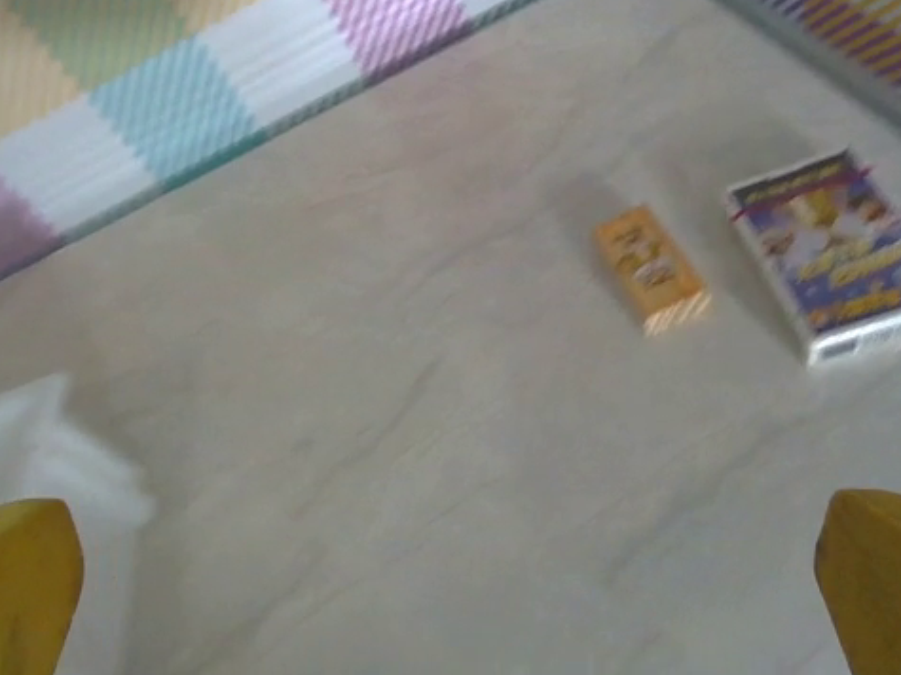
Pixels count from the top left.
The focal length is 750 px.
Would going 0.5 metres forward leave the gripper's fingertips short of the small orange box seen at <653, 266>? no
Moving the gripper left: does that take it away from the printed card box seen at <850, 253>? yes
Quick check: is the small orange box seen at <653, 266> left or right of the hand in the frame? right
If the gripper moves 0.47 metres straight forward, do its fingertips overshoot the position level with the printed card box seen at <850, 253>? yes
